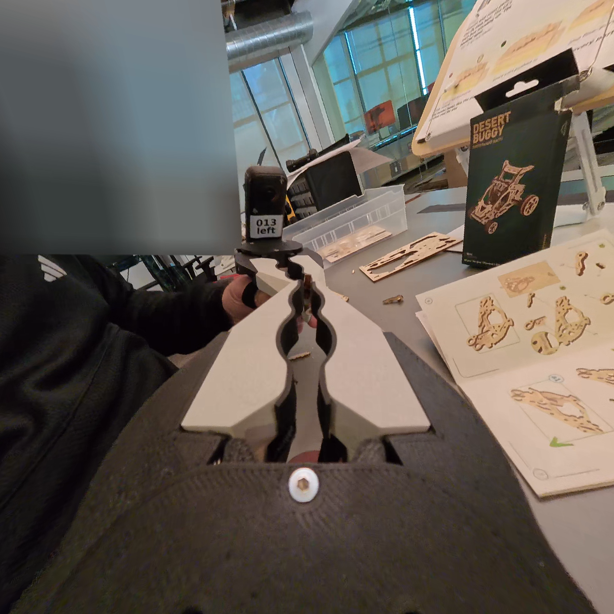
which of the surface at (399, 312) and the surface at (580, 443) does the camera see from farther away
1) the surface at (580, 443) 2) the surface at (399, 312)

2

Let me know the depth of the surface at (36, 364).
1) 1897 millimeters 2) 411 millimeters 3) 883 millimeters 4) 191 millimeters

4

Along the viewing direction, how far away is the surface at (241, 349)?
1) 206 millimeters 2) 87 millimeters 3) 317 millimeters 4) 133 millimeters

2

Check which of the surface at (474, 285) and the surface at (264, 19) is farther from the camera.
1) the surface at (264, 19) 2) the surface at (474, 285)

1

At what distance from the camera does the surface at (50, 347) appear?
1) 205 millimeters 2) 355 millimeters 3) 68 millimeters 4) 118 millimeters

1

